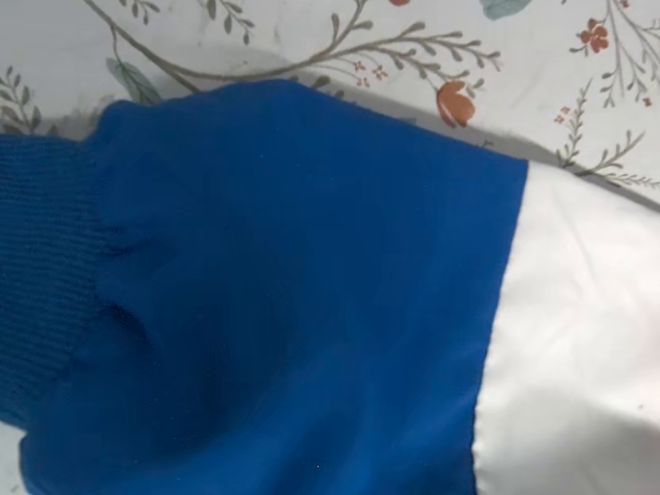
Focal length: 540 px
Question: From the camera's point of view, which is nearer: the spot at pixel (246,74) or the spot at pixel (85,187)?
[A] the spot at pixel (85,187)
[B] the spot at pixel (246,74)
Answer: [A]

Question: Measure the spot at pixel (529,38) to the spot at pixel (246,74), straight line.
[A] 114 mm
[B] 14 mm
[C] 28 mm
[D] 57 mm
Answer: [A]

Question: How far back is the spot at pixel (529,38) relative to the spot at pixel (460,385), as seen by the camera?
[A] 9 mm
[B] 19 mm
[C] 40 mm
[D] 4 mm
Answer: [C]

